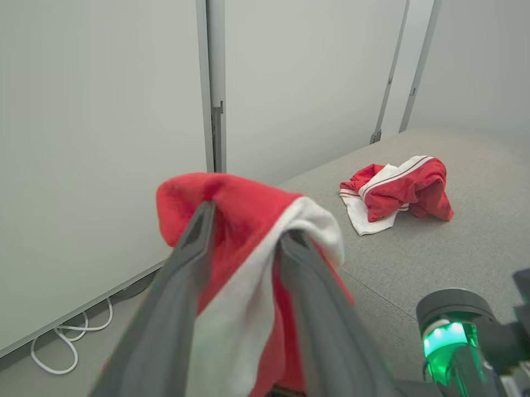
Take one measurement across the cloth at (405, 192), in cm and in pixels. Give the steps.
True size ≈ 16.9 cm
Endpoints: (345, 203), (445, 185)
Size in the image = √((445 − 345)² + (203 − 185)²) = 102 px
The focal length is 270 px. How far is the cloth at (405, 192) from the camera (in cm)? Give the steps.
Depth = focal length × true size / size in the image = 270 × 16.9 / 102 = 44.7 cm
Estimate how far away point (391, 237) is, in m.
0.451
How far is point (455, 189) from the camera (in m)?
0.577
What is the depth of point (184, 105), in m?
0.654
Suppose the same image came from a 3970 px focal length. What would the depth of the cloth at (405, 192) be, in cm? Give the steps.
Depth = focal length × true size / size in the image = 3970 × 16.9 / 102 = 657.8 cm
